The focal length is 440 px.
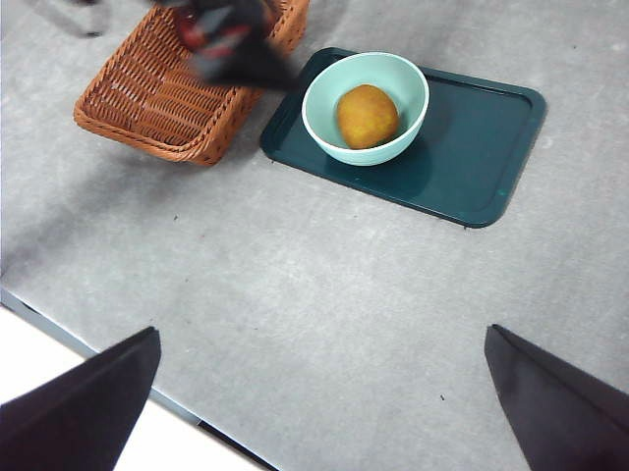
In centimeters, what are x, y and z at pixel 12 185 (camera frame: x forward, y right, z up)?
(56.3, -39.2, 6.1)

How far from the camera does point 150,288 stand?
17.86 inches

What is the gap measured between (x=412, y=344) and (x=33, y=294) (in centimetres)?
40.4

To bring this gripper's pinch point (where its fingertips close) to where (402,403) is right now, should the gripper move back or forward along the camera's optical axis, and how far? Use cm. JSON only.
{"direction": "forward", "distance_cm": 23.2}

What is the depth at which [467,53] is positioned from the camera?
493 mm

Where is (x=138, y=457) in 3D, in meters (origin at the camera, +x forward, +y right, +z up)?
(0.382, -0.158, -0.192)

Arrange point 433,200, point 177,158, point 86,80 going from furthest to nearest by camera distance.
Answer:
point 86,80, point 177,158, point 433,200

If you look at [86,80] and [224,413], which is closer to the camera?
[224,413]

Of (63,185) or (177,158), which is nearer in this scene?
(177,158)

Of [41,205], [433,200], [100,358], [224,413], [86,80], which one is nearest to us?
[100,358]

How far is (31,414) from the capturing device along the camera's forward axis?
0.08 metres

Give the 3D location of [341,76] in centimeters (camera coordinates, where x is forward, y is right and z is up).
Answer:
(45.6, 2.0, 16.3)

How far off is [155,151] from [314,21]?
27.2 cm

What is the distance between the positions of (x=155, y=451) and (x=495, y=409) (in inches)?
11.12

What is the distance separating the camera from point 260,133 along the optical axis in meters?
0.51

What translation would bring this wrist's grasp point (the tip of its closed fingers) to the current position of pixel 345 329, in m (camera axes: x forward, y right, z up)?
(0.268, 0.019, -0.054)

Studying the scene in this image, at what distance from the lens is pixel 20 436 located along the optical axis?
7.4 cm

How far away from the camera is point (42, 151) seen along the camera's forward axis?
577 mm

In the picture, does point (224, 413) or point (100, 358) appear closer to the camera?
point (100, 358)

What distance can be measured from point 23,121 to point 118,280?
32.0 centimetres

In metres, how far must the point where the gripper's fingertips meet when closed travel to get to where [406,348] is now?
0.27

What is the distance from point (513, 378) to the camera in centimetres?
10.5

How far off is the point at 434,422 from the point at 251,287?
0.660ft

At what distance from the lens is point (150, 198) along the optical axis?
505 millimetres

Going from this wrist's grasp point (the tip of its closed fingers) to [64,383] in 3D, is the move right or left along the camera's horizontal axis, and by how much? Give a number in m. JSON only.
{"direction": "left", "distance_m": 0.053}

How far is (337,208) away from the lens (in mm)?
447

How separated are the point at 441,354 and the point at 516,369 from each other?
275 mm
